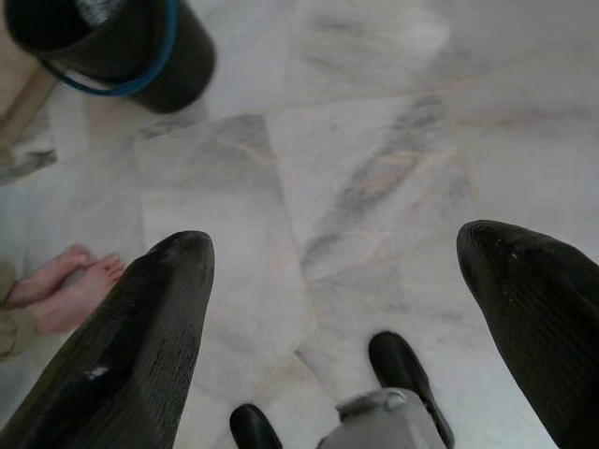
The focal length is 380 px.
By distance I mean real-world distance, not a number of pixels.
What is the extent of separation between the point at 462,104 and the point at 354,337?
445 millimetres

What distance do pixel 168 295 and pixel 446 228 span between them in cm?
62.3

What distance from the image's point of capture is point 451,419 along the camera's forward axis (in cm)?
57.8

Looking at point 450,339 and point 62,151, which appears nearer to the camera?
point 450,339

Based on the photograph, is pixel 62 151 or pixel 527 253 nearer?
pixel 527 253

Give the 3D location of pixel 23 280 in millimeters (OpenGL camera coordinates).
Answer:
(-587, -118, -802)

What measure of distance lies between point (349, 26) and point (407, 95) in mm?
204

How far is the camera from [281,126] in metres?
0.76

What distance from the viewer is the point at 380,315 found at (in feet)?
2.09

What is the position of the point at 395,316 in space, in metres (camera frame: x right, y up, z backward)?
(0.155, -0.153, -0.629)

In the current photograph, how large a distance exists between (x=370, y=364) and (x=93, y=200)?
711 millimetres

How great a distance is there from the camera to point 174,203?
817mm

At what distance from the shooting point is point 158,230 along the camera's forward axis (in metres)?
0.82

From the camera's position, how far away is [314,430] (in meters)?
0.64

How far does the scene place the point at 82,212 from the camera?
0.89 meters

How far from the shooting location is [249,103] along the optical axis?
80.4 cm

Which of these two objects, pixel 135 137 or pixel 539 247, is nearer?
pixel 539 247

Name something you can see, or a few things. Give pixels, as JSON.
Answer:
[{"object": "bucket", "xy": [113, 48]}]
